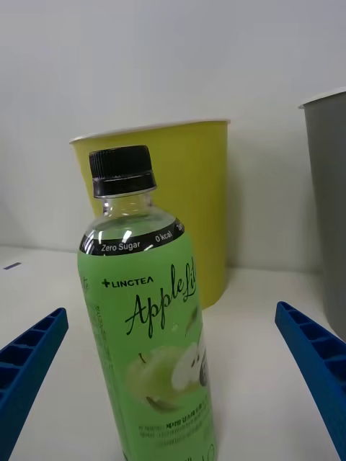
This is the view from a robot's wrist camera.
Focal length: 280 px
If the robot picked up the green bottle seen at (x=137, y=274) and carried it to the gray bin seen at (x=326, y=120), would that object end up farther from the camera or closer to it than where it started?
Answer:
farther
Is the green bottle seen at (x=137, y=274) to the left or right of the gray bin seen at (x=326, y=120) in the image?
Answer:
left
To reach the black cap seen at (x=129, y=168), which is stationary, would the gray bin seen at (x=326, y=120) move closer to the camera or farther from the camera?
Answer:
closer
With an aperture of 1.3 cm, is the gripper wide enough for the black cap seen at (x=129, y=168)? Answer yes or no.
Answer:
no
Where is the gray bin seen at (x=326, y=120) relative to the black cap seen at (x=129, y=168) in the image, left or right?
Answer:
right
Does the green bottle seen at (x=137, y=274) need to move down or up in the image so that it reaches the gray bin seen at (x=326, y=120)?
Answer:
up
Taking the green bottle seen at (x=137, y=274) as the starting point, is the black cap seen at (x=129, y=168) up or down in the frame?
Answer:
up
